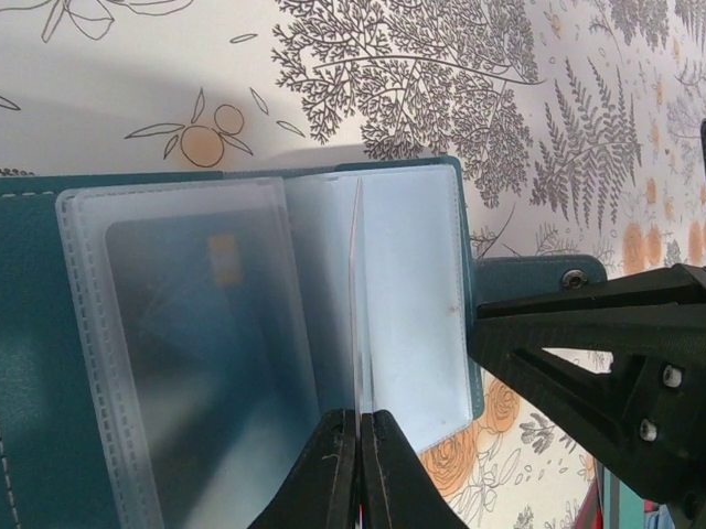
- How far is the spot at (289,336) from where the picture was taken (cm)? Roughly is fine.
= 13
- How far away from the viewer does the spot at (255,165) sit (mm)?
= 131
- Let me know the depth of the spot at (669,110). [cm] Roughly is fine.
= 37
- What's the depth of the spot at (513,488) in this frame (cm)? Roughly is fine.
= 22
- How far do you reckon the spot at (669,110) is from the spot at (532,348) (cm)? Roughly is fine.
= 31
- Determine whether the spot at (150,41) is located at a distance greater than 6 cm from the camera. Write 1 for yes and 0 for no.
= 1
